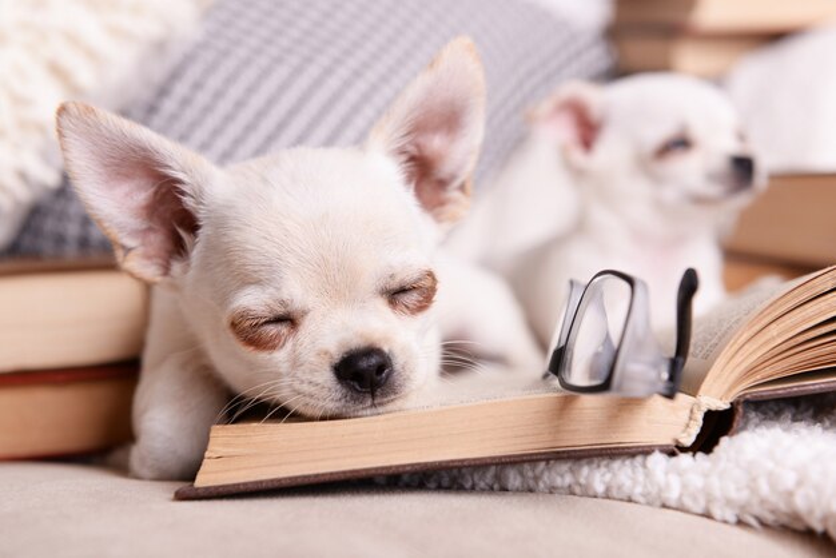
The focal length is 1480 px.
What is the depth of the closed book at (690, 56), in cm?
85.9
